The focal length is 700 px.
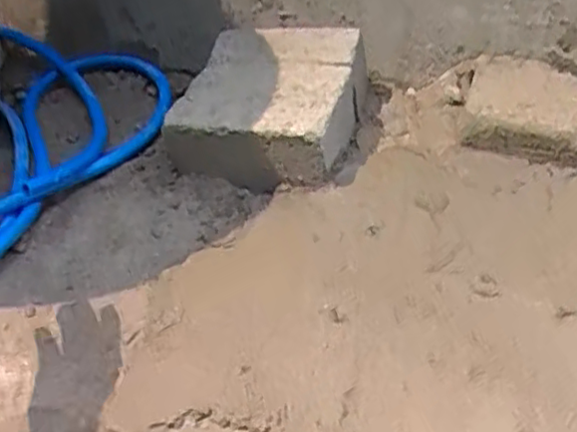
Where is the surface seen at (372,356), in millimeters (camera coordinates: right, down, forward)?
(79, 133, 656)

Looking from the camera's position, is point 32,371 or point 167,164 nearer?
point 32,371

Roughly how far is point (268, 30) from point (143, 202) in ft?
0.936

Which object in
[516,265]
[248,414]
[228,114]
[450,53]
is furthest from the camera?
[450,53]

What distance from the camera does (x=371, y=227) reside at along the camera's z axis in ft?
2.544

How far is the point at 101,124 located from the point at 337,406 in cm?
51.0

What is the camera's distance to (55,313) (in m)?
0.771

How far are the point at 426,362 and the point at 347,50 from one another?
436 millimetres

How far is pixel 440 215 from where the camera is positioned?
0.782 m

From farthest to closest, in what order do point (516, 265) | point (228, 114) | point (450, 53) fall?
point (450, 53)
point (228, 114)
point (516, 265)

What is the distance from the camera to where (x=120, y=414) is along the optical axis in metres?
0.641

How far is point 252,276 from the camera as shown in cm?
74.8

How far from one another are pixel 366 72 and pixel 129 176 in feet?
1.140

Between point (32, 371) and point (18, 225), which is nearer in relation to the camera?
point (32, 371)

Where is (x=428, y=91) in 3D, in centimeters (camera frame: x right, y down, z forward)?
(18.7, -16.7, 93.4)

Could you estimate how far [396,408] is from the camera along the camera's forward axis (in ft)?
2.011

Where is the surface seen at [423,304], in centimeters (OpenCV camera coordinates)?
(13.4, 8.8, 69.4)

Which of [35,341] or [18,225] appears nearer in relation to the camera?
[35,341]

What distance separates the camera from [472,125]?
83.4 centimetres

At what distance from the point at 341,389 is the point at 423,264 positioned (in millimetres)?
169

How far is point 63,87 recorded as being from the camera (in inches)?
40.22

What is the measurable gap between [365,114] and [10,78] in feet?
1.971

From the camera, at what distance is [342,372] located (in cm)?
64.5
